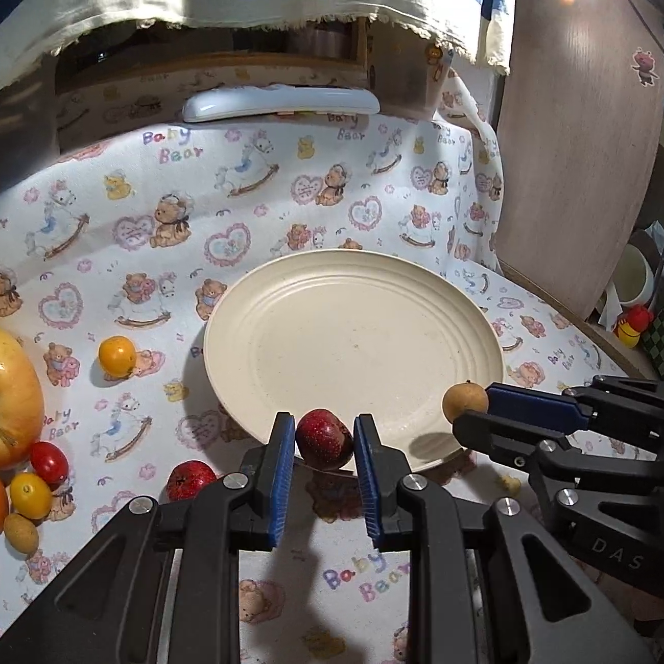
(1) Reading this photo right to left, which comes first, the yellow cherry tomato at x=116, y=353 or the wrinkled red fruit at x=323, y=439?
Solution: The wrinkled red fruit
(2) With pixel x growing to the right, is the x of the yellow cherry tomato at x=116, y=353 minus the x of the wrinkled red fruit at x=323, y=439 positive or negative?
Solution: Negative
